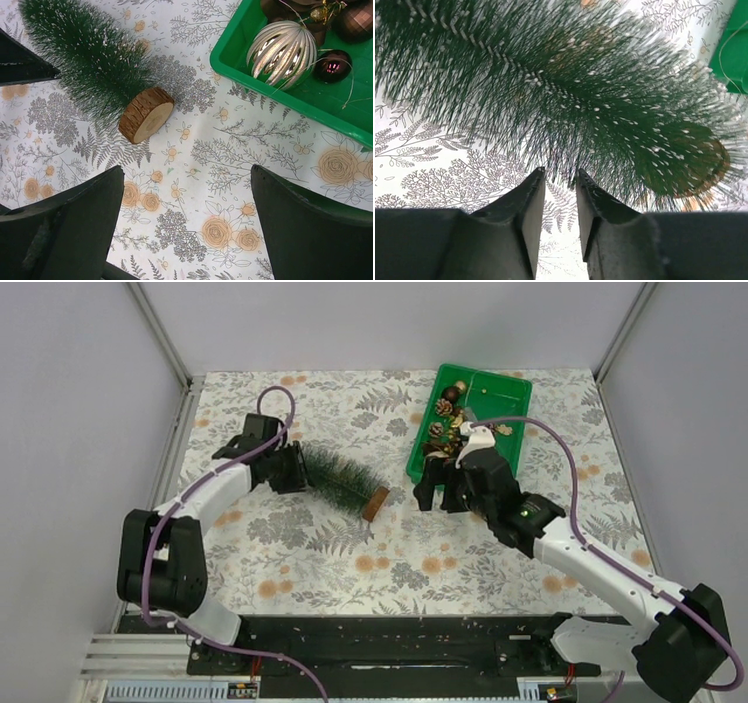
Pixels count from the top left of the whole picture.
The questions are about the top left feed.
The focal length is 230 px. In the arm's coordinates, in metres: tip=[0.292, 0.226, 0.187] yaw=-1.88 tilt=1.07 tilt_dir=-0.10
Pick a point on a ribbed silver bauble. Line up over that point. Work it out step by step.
Ribbed silver bauble: pixel (281, 53)
Spot straight below the gripper: (233, 175)
Gap right in the image ≈ 0.068 m
Gap up in the image ≈ 0.120 m
Image right, in the arm's axes = (cos(yaw), sin(yaw)) = (cos(-1.88), sin(-1.88)) = (-0.304, -0.953)
Image up, in the arm's axes = (-sin(yaw), cos(yaw)) = (0.953, -0.304)
Move = gap right * image right + gap up * image up = 0.068 * (-0.304, -0.953) + 0.120 * (0.953, -0.304) = (0.094, -0.101) m
New position = tip + move = (0.292, 0.226) + (0.094, -0.101) = (0.386, 0.125) m
Length of the move = sqrt(0.094^2 + (-0.101)^2) = 0.138 m
Already lined up (within 0.02 m)? 0.138 >= 0.02, so no
